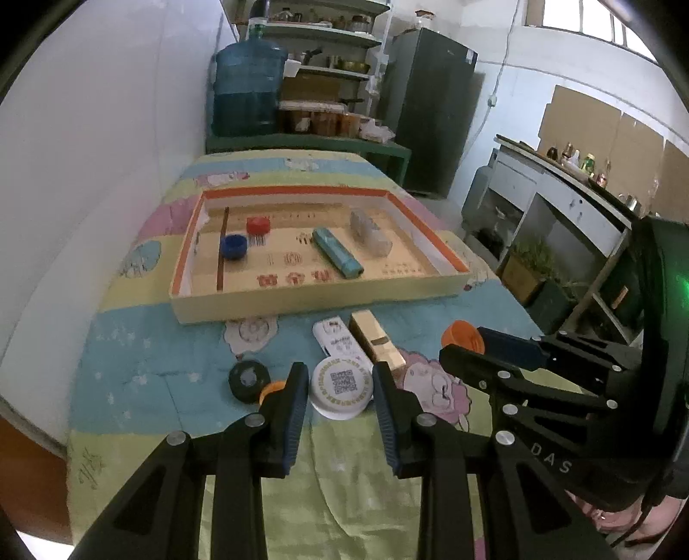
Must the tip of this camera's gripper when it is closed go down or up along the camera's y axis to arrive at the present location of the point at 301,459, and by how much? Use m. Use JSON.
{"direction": "down", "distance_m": 0.064}

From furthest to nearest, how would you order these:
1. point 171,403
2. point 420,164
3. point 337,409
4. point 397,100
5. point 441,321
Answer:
point 420,164 > point 397,100 > point 441,321 > point 171,403 > point 337,409

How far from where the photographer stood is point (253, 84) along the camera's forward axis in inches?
25.96

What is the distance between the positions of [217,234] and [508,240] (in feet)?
5.022

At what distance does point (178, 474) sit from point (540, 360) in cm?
18.3

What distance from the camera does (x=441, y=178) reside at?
6.919ft

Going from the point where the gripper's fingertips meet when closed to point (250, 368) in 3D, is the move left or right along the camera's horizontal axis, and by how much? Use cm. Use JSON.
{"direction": "left", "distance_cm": 6.3}

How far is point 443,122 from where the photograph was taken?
1.695 meters

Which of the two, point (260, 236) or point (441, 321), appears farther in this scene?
point (260, 236)

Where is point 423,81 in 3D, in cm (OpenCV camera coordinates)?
(61.2, -164.1, 139.8)

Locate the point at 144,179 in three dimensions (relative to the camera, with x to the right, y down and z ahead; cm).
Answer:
(-30.5, -18.8, 29.3)

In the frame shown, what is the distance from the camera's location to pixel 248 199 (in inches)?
14.01

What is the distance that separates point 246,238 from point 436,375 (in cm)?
23.2

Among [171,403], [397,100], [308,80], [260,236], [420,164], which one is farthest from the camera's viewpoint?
[420,164]

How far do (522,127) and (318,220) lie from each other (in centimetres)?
202.4

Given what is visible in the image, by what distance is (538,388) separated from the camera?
9.2cm

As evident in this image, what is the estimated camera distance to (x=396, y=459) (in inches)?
2.55

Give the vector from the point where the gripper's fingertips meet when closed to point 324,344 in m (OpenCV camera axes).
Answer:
(-0.013, -0.001, 0.071)

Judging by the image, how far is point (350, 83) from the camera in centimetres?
166.2

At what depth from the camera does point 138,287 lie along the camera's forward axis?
0.215 meters

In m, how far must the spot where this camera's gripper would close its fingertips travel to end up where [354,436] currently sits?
0.062

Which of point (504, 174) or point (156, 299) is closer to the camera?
point (156, 299)

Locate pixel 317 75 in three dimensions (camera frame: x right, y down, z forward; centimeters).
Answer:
(-18.9, -179.0, 152.6)

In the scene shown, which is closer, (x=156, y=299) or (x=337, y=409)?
(x=337, y=409)

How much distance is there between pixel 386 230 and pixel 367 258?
8.4cm

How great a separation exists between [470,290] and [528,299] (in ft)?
3.732

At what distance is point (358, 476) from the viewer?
13.9 centimetres
